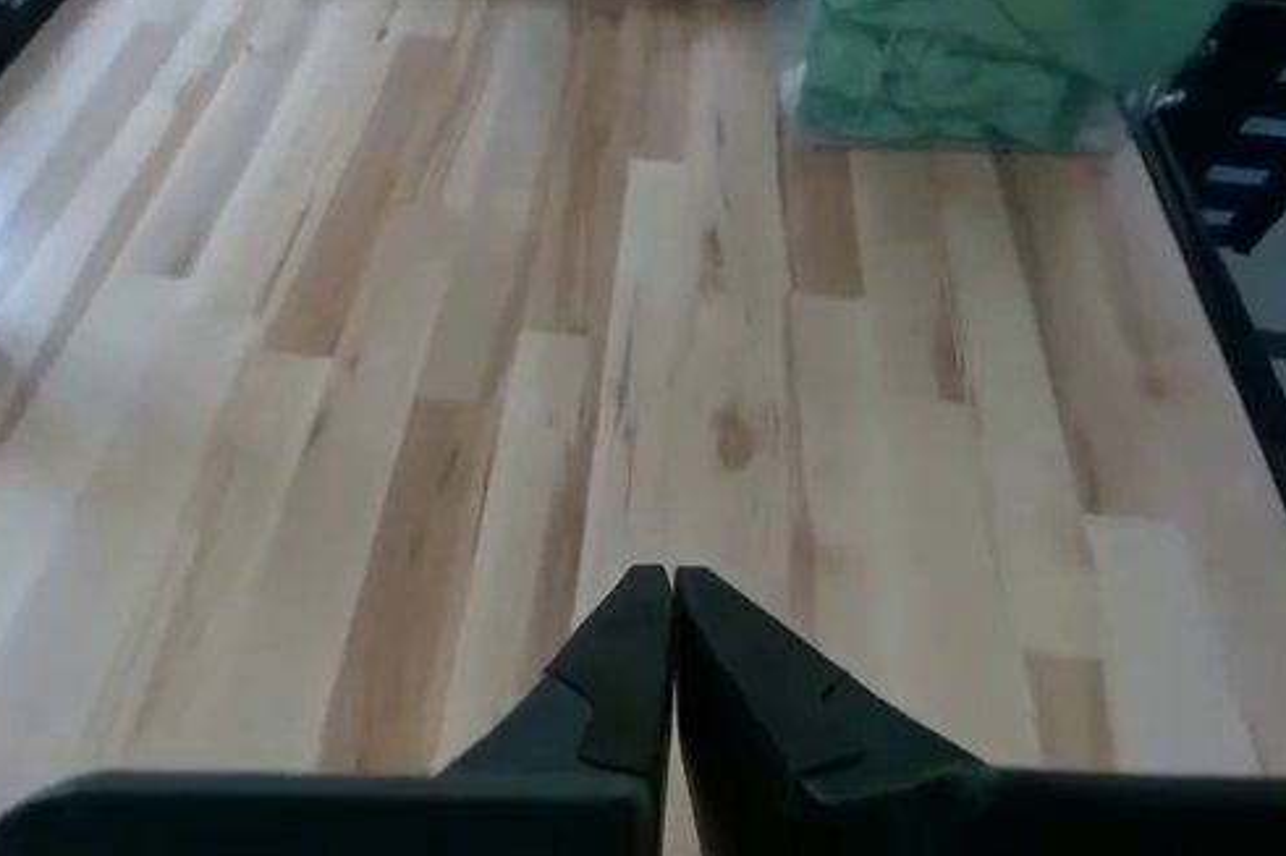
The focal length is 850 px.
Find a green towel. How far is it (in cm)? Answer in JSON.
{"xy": [946, 64], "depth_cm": 47.8}
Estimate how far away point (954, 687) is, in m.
0.333
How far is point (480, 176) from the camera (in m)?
0.496
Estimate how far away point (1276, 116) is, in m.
0.643
